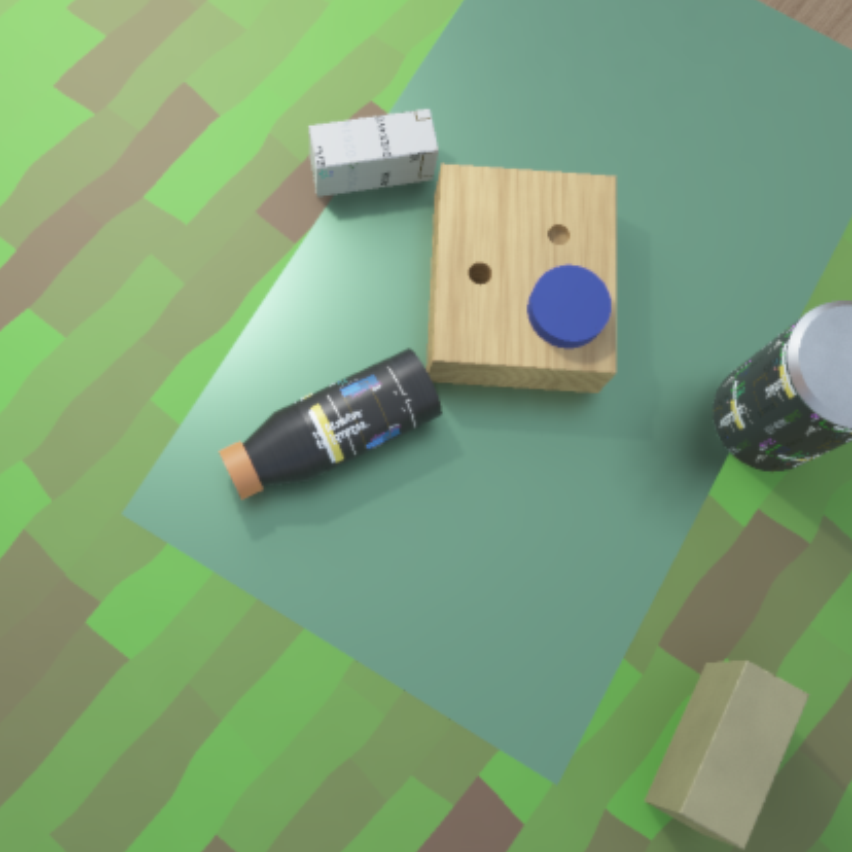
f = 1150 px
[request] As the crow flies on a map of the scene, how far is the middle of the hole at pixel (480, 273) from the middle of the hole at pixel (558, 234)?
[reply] 0.052 m.
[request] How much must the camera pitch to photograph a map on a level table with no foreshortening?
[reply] 14°.
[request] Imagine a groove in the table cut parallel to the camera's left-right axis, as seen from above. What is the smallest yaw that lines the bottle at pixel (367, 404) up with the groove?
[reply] 27°.
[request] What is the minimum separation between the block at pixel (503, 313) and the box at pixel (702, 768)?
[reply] 0.163 m.
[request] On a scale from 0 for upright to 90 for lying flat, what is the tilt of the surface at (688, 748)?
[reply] 0°.
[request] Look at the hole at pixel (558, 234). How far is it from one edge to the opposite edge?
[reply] 0.013 m.
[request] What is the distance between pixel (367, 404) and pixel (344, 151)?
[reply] 0.153 m.
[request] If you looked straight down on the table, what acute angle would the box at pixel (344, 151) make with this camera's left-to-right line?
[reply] 11°.
